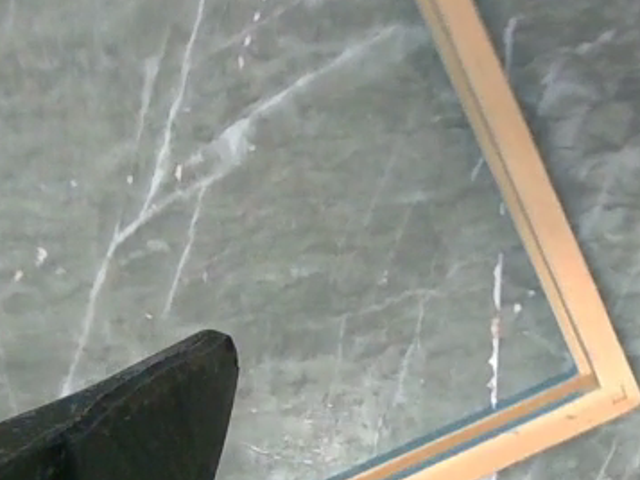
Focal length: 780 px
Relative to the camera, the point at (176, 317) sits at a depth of 35 centimetres.
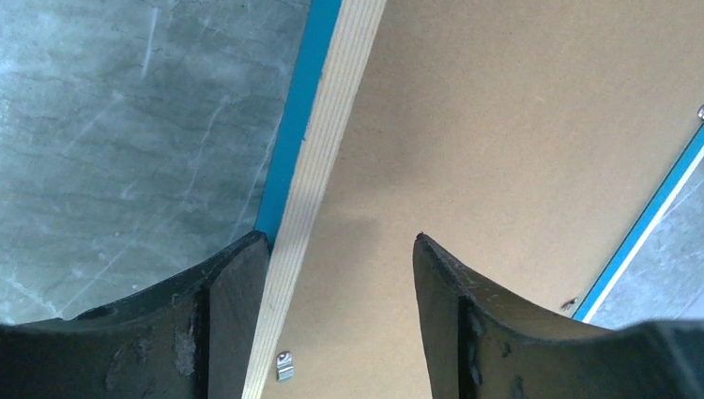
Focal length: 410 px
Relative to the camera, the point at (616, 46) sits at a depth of 20 centimetres.
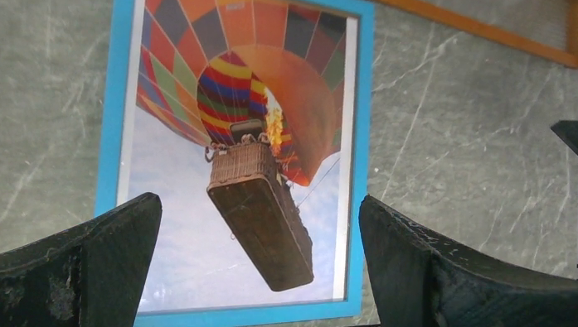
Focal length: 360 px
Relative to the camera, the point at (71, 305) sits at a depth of 8 centimetres.
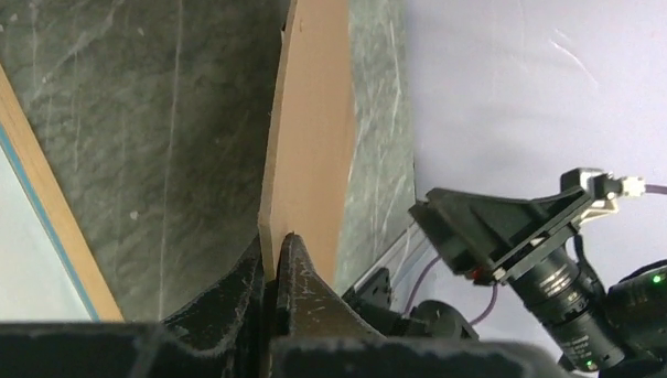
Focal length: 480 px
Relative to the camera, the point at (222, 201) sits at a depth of 41 centimetres.
